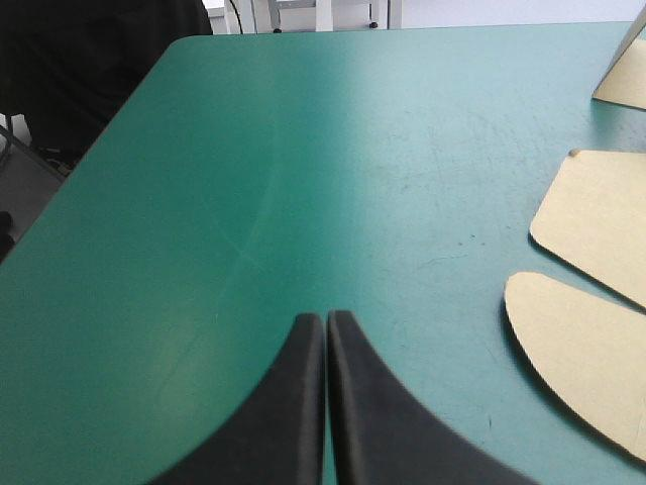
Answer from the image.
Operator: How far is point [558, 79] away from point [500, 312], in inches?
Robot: about 12 inches
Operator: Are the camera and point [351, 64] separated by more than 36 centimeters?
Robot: yes
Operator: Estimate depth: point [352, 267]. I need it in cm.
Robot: about 31 centimeters
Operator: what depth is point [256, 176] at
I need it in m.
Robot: about 0.38 meters
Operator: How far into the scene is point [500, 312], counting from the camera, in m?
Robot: about 0.28 meters
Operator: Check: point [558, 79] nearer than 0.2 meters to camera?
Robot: no
